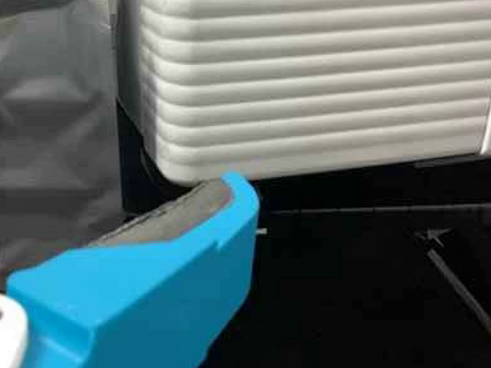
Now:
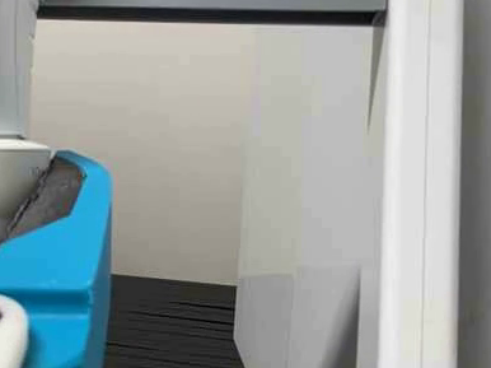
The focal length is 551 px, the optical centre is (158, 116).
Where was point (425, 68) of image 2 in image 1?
out of view
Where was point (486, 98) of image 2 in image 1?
out of view
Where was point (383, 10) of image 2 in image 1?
out of view
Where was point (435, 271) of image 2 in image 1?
out of view
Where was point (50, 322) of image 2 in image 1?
on the gripper
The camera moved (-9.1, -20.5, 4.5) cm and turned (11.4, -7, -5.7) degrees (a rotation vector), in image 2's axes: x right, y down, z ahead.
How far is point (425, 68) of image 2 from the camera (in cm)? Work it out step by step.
Match in image 1: out of view, so can't triangulate
Depth ≈ 15.8 cm
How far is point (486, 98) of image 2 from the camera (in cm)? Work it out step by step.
Match in image 1: out of view, so can't triangulate
Depth ≈ 18.6 cm
